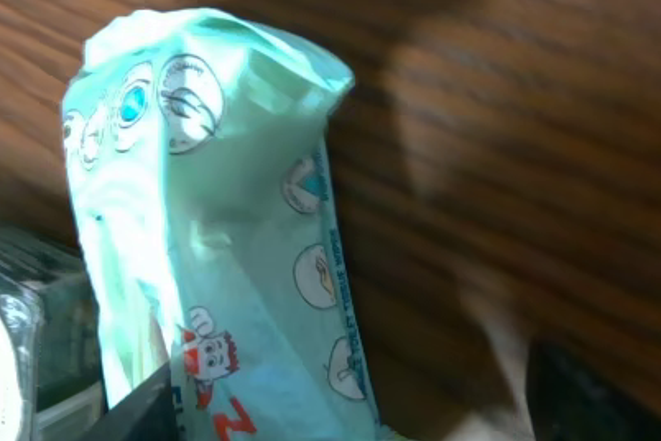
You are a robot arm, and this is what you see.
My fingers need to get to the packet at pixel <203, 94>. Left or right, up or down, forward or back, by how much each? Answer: left by 2.2 cm, up by 5.2 cm and forward by 0.9 cm
